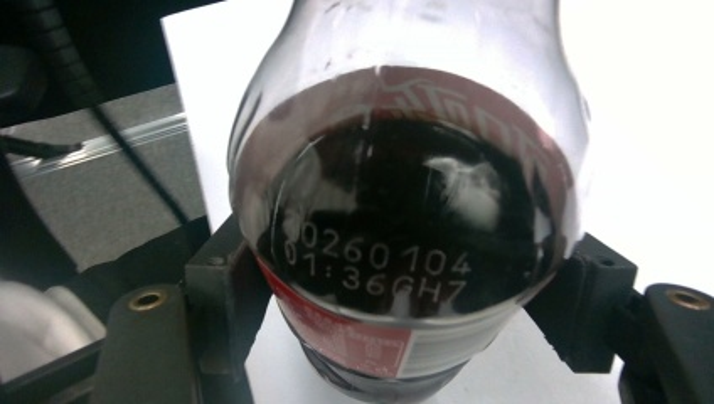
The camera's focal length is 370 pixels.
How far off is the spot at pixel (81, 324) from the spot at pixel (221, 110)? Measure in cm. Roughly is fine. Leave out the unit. 19
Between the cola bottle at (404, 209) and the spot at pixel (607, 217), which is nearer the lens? cola bottle at (404, 209)
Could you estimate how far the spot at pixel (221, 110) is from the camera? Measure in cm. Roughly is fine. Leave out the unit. 29
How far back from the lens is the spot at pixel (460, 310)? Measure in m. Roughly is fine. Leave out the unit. 0.06
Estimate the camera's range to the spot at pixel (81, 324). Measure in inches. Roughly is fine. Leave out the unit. 10
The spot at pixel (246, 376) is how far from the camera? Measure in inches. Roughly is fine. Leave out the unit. 7
